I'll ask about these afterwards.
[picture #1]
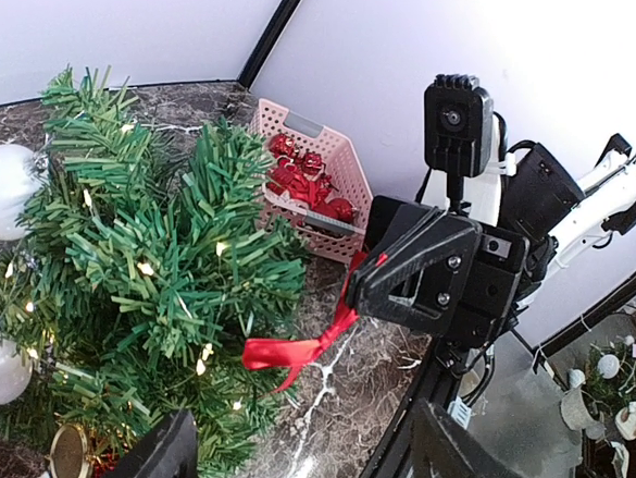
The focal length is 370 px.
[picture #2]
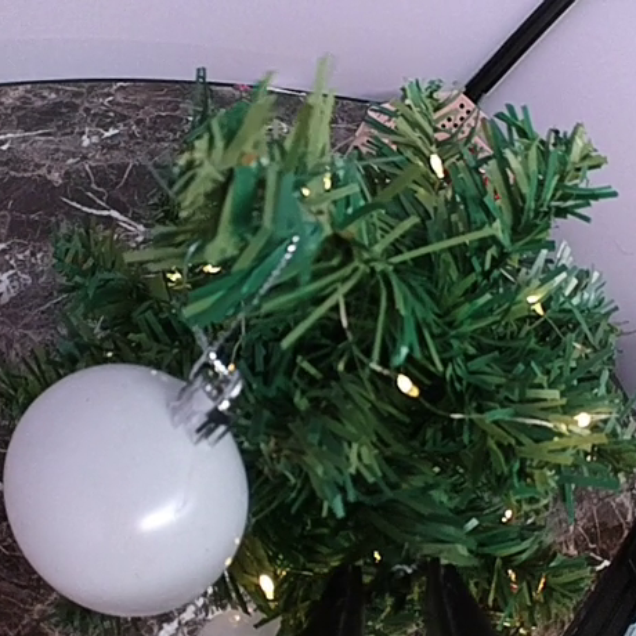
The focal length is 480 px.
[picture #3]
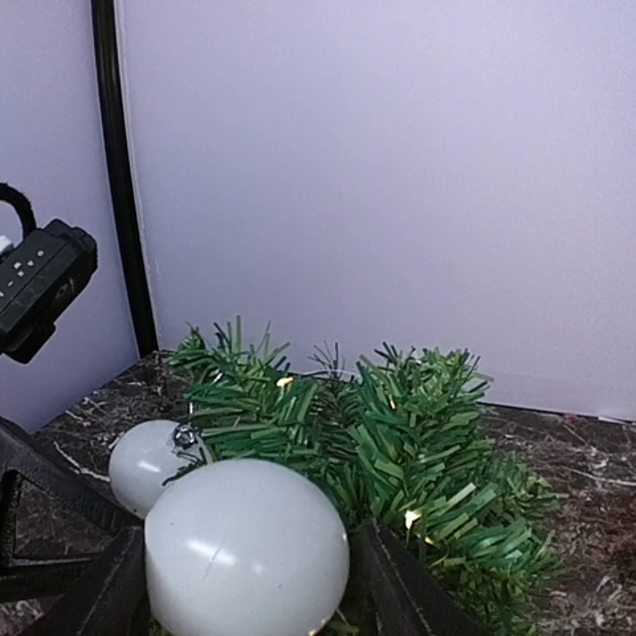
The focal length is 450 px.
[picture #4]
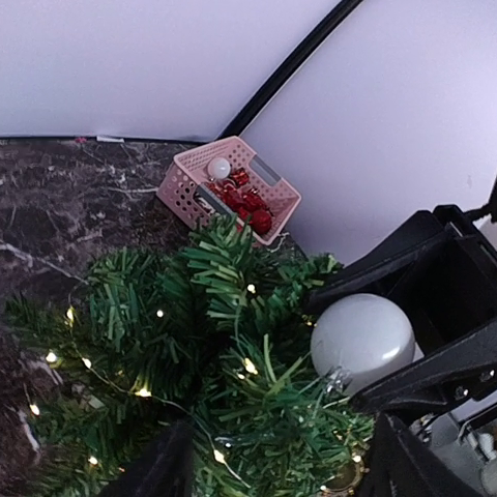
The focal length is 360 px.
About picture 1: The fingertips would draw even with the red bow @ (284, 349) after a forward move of 4.8 cm.
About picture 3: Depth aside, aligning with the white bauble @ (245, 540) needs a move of 0.2 cm left and 1.7 cm up.
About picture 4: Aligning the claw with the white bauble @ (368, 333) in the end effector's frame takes 3.4 cm right and 0.0 cm up.
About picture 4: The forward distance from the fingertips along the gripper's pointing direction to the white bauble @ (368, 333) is 5.0 cm.
